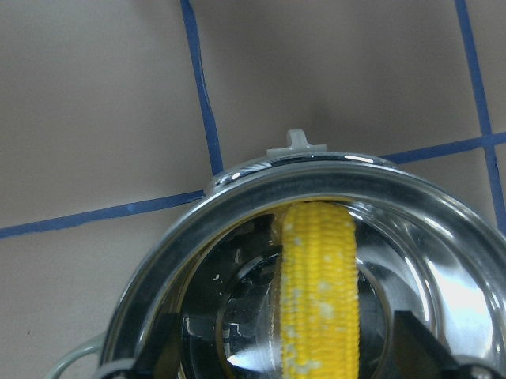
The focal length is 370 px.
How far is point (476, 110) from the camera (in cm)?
33.4
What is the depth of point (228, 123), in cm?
32.6
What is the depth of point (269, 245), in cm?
27.5
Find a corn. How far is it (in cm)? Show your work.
Pixel: (319, 302)
Endpoints: (281, 290), (356, 290)
Span in the image = 356 - 281 = 75 px
Actual span ≈ 4.9 cm
Depth = focal length * actual span / span in the image = 370 * 4.9 / 75 = 24.2 cm
